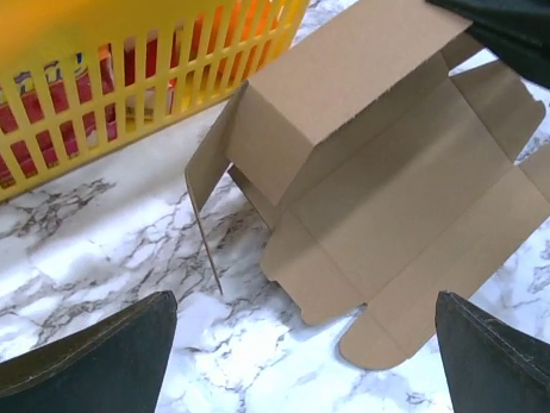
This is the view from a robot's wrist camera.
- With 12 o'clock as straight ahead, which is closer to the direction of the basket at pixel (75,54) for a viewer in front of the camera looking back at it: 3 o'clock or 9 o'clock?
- 3 o'clock.
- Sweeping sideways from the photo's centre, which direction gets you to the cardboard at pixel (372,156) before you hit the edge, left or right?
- Right.
